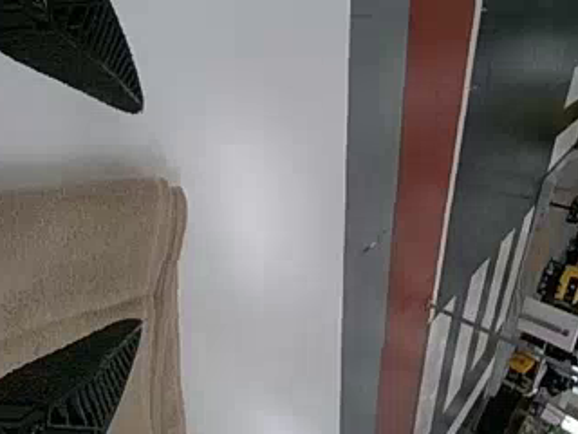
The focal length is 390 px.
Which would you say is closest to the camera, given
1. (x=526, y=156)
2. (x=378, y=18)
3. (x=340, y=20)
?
(x=340, y=20)

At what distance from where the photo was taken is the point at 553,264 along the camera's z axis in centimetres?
736.8

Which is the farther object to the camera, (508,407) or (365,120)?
(508,407)

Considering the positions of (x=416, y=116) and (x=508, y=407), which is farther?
(x=508, y=407)

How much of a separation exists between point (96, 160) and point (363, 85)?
177.3 cm

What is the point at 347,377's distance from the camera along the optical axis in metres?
2.790

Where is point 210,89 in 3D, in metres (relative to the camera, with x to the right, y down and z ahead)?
(-0.070, -0.113, 0.349)

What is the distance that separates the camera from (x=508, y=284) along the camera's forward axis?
19.224 ft

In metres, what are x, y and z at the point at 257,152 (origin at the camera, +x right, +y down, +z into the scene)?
(-0.032, -0.067, 0.407)

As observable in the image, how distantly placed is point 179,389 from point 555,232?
843.1cm

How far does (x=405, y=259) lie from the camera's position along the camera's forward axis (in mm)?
2876

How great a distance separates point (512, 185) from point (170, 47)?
4959 millimetres

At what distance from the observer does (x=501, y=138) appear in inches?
145.18

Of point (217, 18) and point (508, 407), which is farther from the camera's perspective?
point (508, 407)

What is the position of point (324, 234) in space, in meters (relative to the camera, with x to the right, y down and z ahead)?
(0.048, 0.023, 0.528)

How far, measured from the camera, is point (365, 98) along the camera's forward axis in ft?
6.333

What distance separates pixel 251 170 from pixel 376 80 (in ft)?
5.699

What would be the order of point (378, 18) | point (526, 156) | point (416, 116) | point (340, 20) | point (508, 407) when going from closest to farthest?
point (340, 20), point (378, 18), point (416, 116), point (526, 156), point (508, 407)

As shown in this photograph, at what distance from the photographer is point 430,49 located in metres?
2.261

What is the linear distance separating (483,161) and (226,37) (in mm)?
3667

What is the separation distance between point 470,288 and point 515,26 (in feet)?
8.887

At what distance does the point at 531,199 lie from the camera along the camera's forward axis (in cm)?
548.8

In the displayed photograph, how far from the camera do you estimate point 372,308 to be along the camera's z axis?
272.5cm
